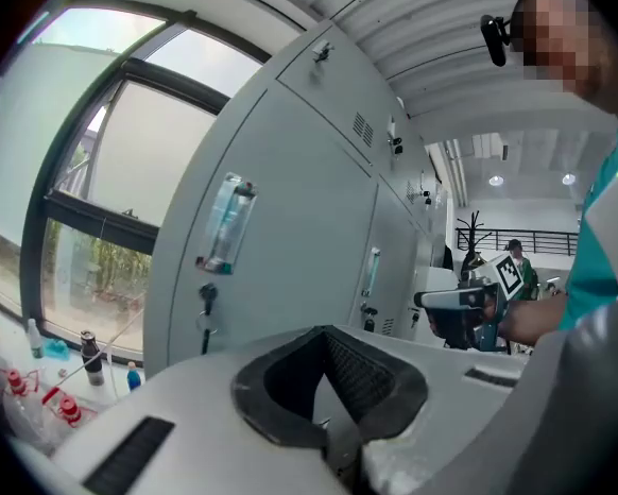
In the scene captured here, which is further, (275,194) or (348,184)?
(348,184)

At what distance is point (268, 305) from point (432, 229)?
0.85 metres

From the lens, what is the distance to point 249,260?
0.610 feet

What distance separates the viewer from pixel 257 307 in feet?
0.64

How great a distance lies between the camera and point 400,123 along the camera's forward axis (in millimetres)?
433

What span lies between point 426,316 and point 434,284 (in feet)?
0.52

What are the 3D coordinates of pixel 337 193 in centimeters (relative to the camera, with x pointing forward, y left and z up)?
(26.4, -4.8, 9.3)

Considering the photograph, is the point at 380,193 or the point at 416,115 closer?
the point at 380,193

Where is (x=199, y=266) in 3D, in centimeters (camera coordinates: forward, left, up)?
(15.3, 11.7, -2.0)

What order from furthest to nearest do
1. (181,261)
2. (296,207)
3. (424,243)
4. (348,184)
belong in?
(424,243) → (348,184) → (296,207) → (181,261)

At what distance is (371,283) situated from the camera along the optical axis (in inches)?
13.40

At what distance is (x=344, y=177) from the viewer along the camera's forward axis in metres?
0.27

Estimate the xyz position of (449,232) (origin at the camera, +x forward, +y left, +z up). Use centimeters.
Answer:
(427.1, -473.1, 52.2)

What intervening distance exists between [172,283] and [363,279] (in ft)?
1.05

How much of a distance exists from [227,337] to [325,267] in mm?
172

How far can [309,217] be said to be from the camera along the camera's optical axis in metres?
0.23

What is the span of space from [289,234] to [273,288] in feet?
0.25

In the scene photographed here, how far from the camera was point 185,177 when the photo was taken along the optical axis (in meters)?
0.14

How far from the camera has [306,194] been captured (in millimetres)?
227

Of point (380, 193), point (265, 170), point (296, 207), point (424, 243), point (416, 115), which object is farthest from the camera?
point (416, 115)

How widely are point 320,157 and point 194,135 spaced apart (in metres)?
0.92

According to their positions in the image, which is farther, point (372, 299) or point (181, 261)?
point (372, 299)

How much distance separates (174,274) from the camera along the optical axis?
138mm
